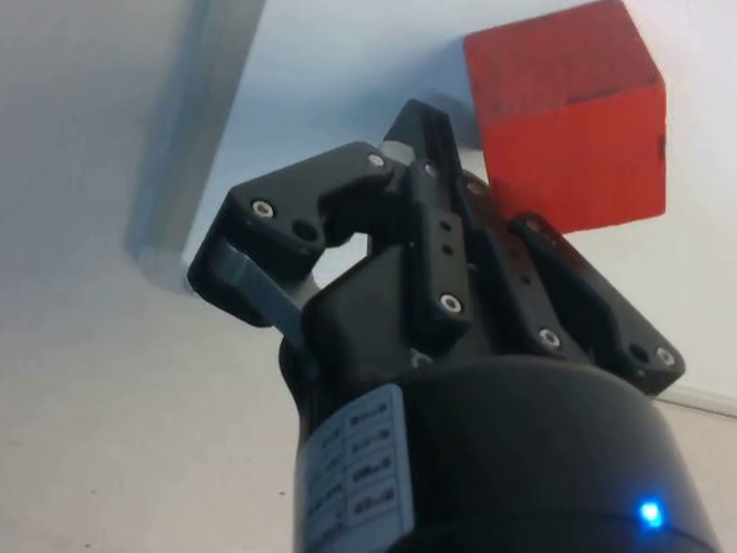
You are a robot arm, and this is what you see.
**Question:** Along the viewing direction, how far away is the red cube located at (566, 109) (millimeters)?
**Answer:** Around 218 mm

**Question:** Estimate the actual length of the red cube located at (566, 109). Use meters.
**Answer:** Around 0.072 m

